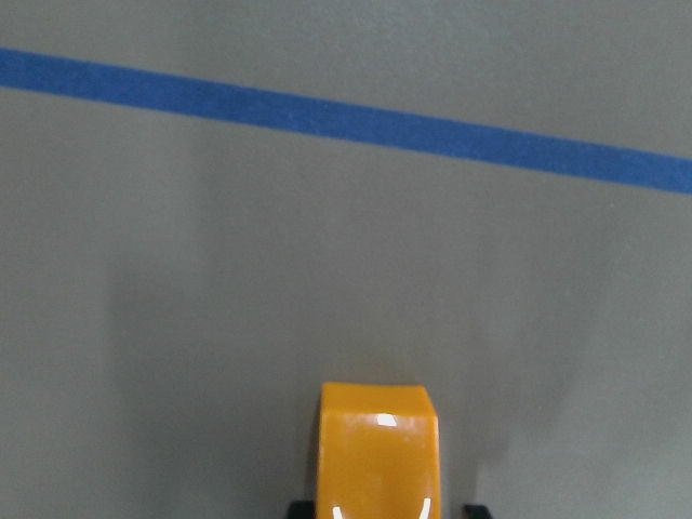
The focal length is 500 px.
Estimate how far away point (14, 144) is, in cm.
13.8
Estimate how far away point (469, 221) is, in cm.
14.6
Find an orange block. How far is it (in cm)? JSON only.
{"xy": [378, 470], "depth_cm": 12.8}
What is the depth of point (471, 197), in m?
0.145
